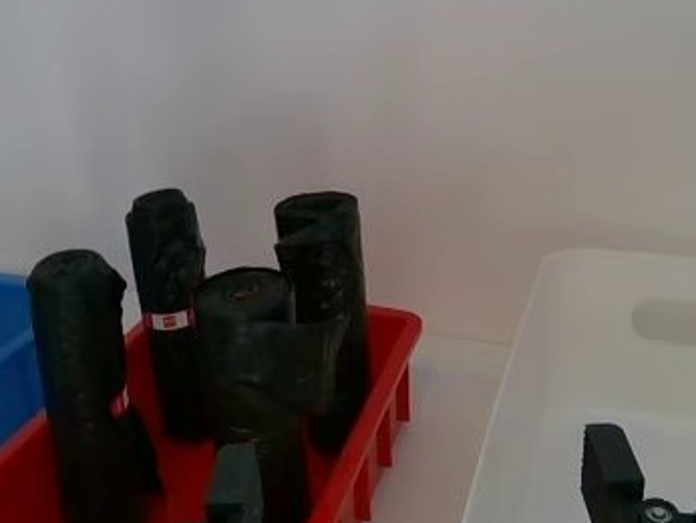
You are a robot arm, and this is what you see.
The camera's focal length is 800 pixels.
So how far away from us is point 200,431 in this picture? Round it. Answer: 52 centimeters
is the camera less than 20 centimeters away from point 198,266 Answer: No
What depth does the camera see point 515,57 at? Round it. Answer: 52 centimeters
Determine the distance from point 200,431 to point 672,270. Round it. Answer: 31 centimeters
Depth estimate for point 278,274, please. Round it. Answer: 37 centimeters
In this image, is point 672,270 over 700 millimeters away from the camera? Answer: No
